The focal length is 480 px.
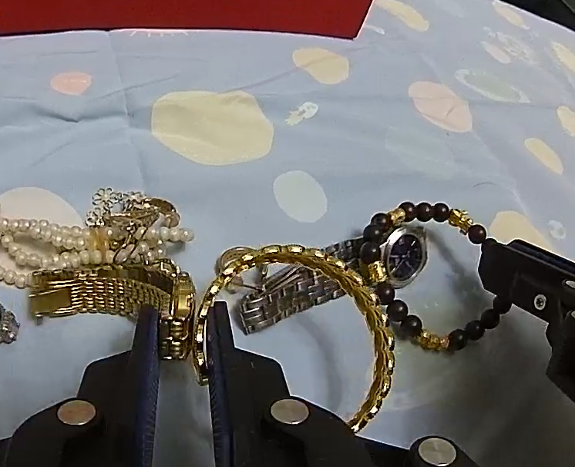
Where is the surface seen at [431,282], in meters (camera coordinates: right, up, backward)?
(0.059, -0.020, -0.190)

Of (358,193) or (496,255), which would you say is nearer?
(496,255)

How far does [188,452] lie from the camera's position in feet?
0.410

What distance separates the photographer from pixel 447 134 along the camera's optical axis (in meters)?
0.256

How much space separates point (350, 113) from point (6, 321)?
18.5 centimetres

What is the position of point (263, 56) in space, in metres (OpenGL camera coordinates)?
(-0.011, 0.094, -0.244)

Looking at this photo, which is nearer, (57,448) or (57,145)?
(57,448)

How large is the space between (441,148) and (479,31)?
0.207m

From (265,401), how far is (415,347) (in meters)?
0.099

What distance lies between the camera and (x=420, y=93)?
0.273m

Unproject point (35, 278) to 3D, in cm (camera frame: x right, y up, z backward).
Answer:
(-7.7, -1.5, -13.2)

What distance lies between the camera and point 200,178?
0.183m

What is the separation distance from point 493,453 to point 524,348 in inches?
2.02

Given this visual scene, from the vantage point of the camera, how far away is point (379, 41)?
0.296 m

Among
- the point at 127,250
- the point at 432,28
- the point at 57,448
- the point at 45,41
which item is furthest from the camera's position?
the point at 432,28

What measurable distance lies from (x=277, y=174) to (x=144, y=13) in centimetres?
11.6

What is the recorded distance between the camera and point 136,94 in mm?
199

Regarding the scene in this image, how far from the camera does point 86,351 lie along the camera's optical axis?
0.433 feet

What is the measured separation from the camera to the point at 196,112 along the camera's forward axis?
0.669ft

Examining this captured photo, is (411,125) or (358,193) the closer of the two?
(358,193)

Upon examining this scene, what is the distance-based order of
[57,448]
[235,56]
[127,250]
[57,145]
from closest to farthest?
1. [57,448]
2. [127,250]
3. [57,145]
4. [235,56]

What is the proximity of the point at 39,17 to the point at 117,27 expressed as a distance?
0.139ft

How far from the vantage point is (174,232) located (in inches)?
6.22
